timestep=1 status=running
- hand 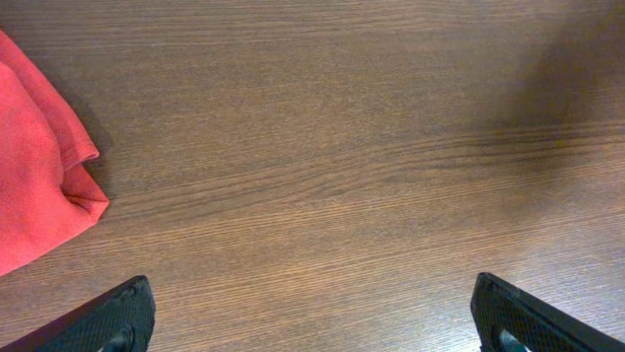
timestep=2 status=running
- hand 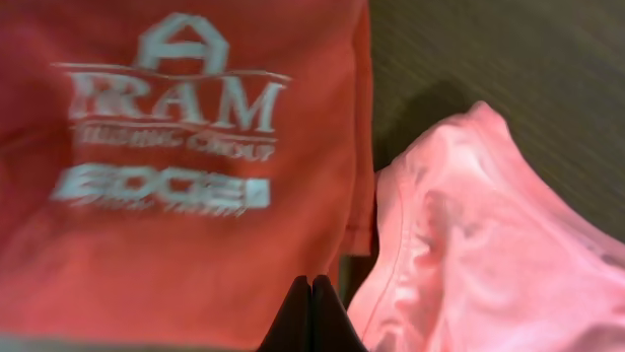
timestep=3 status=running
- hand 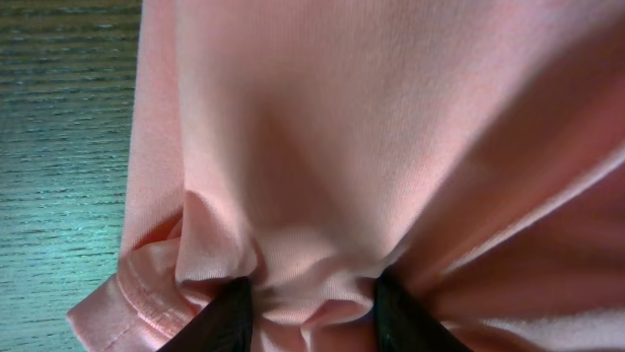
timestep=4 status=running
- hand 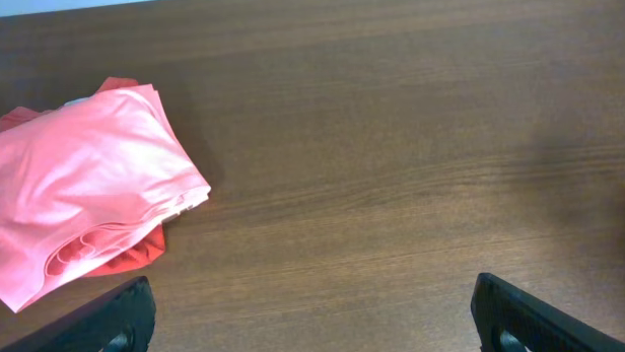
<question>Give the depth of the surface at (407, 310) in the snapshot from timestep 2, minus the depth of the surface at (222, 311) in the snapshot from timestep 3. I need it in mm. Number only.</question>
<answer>116</answer>
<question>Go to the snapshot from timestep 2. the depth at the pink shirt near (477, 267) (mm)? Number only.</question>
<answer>197</answer>
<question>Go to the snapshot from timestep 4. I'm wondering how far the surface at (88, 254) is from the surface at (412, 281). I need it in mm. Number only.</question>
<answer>319</answer>
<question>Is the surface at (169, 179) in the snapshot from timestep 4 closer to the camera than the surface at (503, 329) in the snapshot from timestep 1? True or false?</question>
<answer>false</answer>
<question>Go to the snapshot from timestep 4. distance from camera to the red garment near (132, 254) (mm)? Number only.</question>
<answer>346</answer>
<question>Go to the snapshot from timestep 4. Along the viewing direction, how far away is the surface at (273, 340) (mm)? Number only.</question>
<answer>325</answer>
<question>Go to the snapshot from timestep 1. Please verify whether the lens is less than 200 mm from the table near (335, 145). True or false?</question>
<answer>false</answer>
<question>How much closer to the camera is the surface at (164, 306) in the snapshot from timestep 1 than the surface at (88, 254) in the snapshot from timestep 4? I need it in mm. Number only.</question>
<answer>48</answer>
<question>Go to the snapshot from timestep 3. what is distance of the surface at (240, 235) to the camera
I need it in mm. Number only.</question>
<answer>79</answer>
